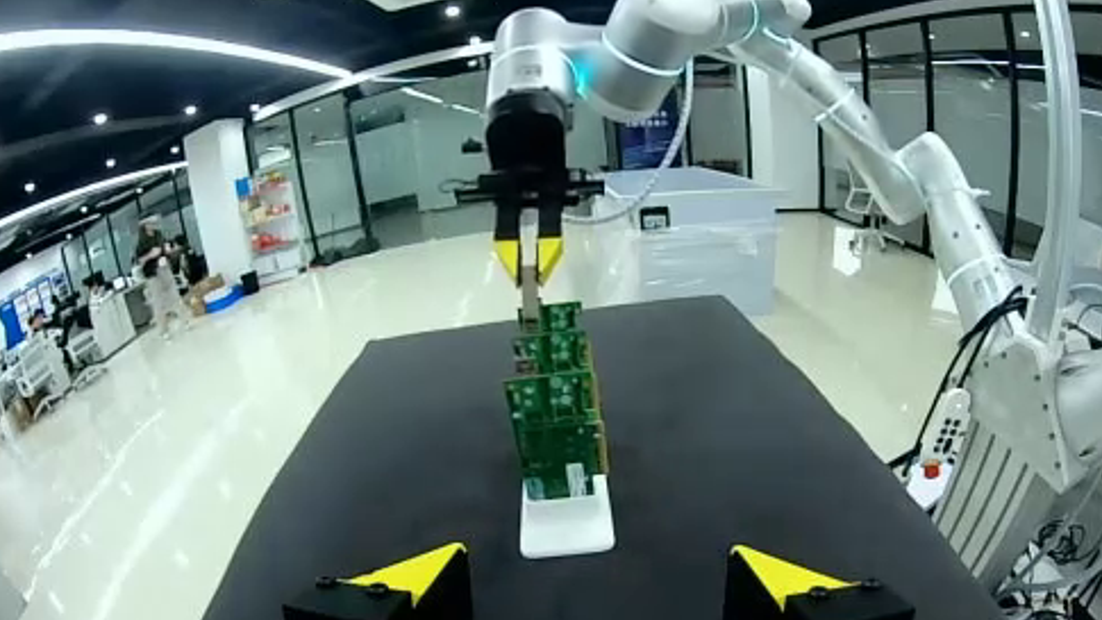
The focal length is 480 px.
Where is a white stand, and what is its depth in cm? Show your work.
Position in the image: (573, 525)
Endpoints: (522, 524), (610, 512)
Apparent size = √((610 − 522)² + (524 − 512)²) = 89 px
True size ≈ 7.9 cm
Distance from the camera = focal length × true size / apparent size = 480 × 7.9 / 89 = 42.6 cm
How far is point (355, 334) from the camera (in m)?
3.121
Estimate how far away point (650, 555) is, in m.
0.373
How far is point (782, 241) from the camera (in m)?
4.579
